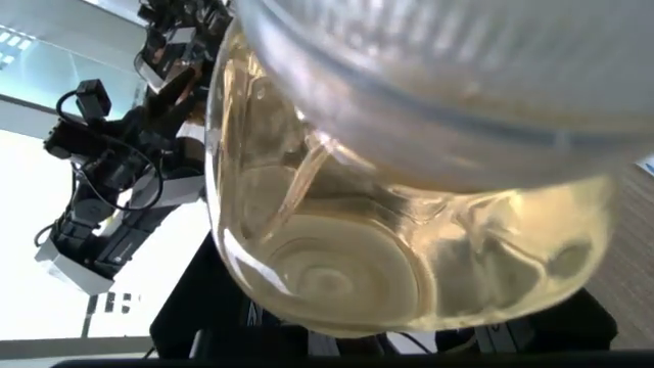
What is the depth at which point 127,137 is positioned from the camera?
0.488 meters

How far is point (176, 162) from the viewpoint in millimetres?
532

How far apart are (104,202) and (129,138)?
0.107 meters

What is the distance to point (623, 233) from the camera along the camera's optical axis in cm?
26.9

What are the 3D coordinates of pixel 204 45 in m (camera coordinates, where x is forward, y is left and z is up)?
(1.413, 0.521, 0.581)

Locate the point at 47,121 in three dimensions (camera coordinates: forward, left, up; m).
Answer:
(2.455, 2.085, 0.451)

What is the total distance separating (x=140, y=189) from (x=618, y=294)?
0.581m

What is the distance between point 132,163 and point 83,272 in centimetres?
19.6

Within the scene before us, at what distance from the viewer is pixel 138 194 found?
51.5 cm

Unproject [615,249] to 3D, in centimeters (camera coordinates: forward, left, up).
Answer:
(27.2, -23.7, -5.6)

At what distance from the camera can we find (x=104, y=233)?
520 millimetres

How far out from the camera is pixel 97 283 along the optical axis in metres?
0.533

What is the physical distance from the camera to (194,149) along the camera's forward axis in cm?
55.4

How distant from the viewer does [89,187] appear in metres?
0.488

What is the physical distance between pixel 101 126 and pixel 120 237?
0.176 m

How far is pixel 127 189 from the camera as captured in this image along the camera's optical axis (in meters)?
0.507
